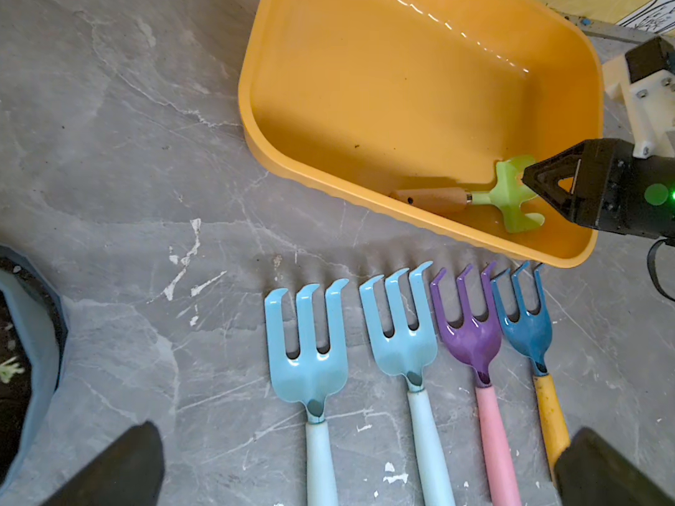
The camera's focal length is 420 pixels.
Seen from the hand camera, aiming at the orange-yellow storage box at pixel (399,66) calls for a shift up.
The light green hand rake lies roughly 36.1 cm from the fingertips.
Moving straight along its axis, the tool tip reaches the level of the orange-yellow storage box after 37.9 cm.
Measured left/right from the fingertips, the orange-yellow storage box sits 4.8 cm right.
